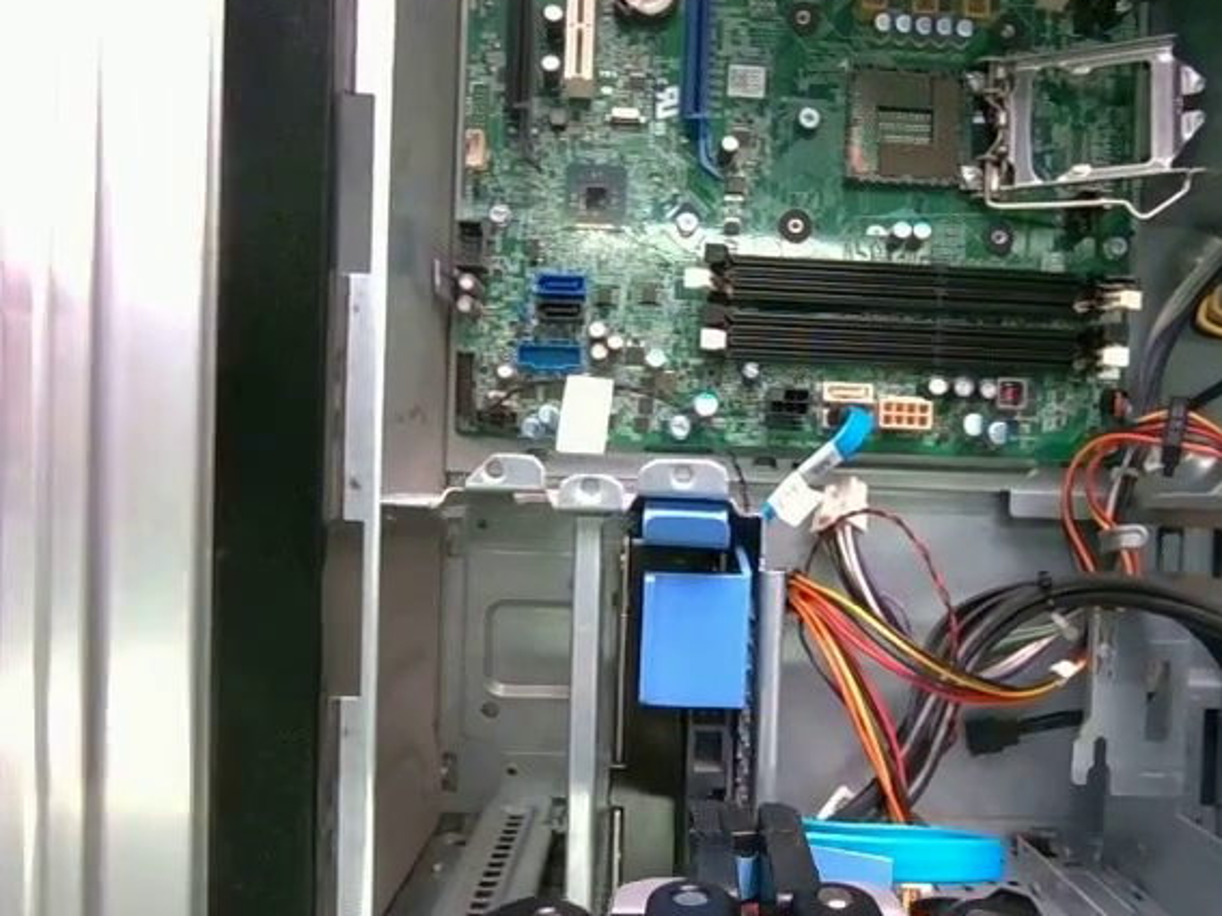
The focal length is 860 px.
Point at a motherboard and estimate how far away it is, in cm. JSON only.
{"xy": [729, 212], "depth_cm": 30.4}
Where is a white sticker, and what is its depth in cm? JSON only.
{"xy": [587, 406], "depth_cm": 24.6}
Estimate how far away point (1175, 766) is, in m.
0.273
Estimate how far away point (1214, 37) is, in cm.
28.1
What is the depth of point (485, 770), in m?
0.317
